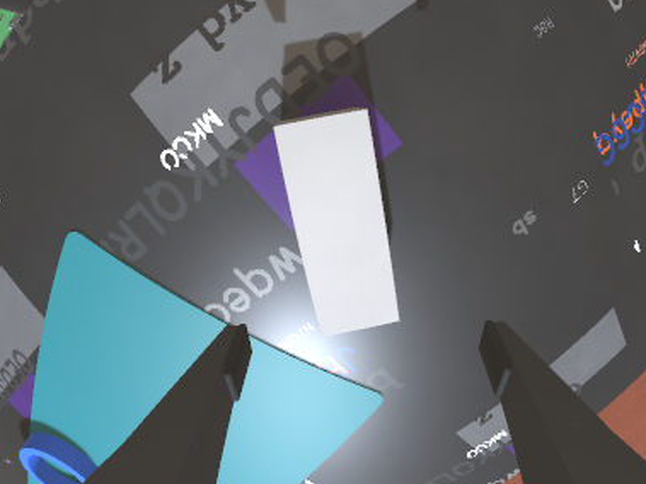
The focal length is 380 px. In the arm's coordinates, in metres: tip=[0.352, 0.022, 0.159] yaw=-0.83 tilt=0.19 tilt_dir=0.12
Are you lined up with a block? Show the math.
Block: at (338, 218)
Going straight down, the gripper lands at: (341, 241)
Offset right in the image ≈ -0.002 m
Offset up in the image ≈ 0.011 m
Image right, in the arm's axes = (cos(yaw), sin(yaw)) = (cos(-0.83), sin(-0.83)) = (0.675, -0.738)
Image up, in the arm's axes = (-sin(yaw), cos(yaw)) = (0.738, 0.675)
Move = offset right × image right + offset up × image up = -0.002 × (0.675, -0.738) + 0.011 × (0.738, 0.675) = (0.007, 0.009) m
Target = tip + move = (0.352, 0.022) + (0.007, 0.009) = (0.359, 0.031) m
Length of the move = √(0.007² + 0.009²) = 0.011 m
Lined up (within 0.02 m)? 0.011 < 0.02, so yes
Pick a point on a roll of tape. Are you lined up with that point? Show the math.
Roll of tape: at (60, 455)
Going straight down, the gripper lands at: (341, 241)
Offset right in the image ≈ -0.272 m
Offset up in the image ≈ -0.227 m
Image right, in the arm's axes = (cos(yaw), sin(yaw)) = (cos(-0.83), sin(-0.83)) = (0.675, -0.738)
Image up, in the arm's axes = (-sin(yaw), cos(yaw)) = (0.738, 0.675)
Move = offset right × image right + offset up × image up = -0.272 × (0.675, -0.738) + (-0.227) × (0.738, 0.675) = (-0.351, 0.048) m
Target = tip + move = (0.352, 0.022) + (-0.351, 0.048) = (0.001, 0.070) m
Length of the move = √((-0.351)² + 0.048²) = 0.354 m
Lined up (within 0.02 m)? 0.354 ≥ 0.02, so no
